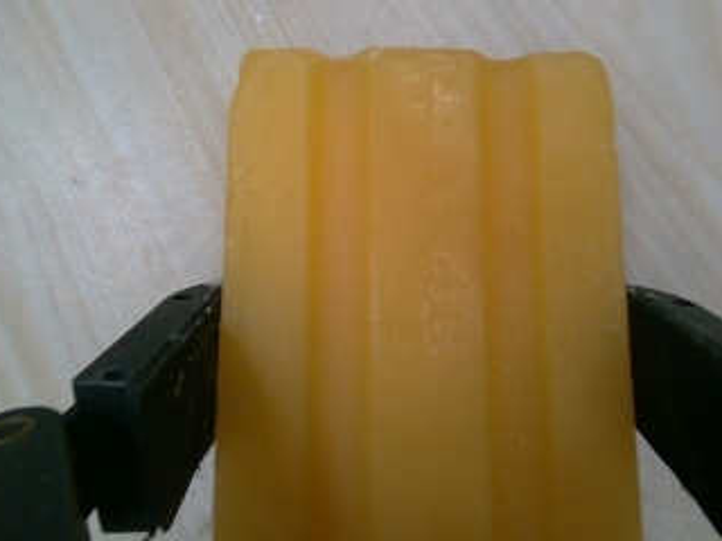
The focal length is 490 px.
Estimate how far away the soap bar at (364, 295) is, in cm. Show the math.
Physical size ≈ 6.3 cm
Endpoints: (222, 295), (623, 295)
Size in the image = 623 − 222 = 401 px
Distance from the camera = focal length × physical size ÷ size in the image = 490 × 6.3 ÷ 401 = 7.7 cm
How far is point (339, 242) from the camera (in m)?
0.077
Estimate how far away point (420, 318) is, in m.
0.074
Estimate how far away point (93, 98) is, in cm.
11.9
